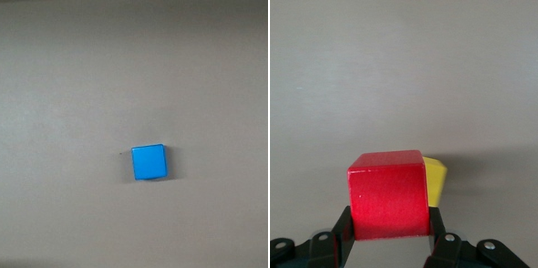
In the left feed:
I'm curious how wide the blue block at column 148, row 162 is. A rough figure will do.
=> 5 centimetres
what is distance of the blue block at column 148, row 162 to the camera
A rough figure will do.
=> 54 centimetres
